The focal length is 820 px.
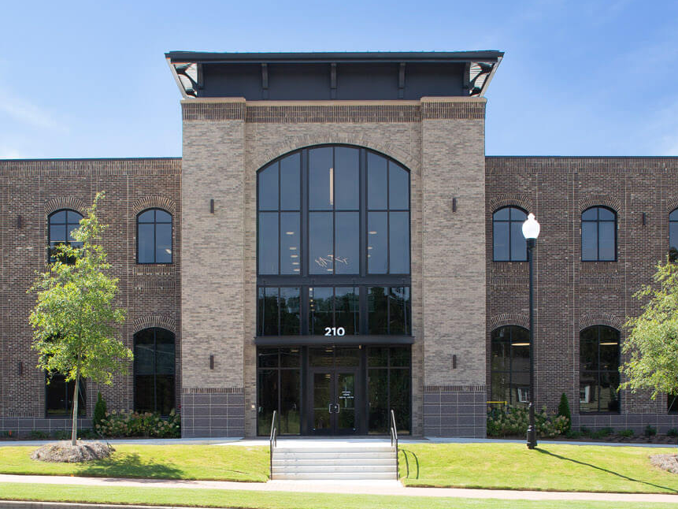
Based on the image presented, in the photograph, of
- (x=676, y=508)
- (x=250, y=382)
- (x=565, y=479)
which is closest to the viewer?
(x=676, y=508)

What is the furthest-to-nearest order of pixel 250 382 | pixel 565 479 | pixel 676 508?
pixel 250 382 > pixel 565 479 > pixel 676 508

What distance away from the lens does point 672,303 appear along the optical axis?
74.1 ft

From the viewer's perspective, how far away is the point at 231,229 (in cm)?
2748

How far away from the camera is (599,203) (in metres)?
29.7

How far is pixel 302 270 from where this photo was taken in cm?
2798

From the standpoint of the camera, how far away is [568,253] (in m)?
29.6

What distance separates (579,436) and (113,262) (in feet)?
57.1

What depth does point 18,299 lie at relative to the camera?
29.3m

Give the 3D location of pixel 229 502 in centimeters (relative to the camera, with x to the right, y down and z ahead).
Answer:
(-217, 489, 1635)

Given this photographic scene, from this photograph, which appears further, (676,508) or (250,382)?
(250,382)

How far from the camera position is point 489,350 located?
2911 centimetres

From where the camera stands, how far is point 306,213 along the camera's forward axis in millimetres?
28124

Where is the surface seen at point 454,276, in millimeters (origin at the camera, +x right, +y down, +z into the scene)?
(3864, 710, 27370)

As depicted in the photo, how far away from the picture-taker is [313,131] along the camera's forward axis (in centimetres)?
2810

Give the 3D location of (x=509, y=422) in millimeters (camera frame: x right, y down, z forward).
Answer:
(5796, 5689, 27959)

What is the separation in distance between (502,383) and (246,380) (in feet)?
29.6

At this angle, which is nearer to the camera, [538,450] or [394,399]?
[538,450]

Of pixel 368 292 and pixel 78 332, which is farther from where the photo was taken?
pixel 368 292

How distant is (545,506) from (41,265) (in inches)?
789

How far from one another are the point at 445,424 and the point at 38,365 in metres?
14.3

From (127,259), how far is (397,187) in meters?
9.94

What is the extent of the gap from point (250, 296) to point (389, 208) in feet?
18.5
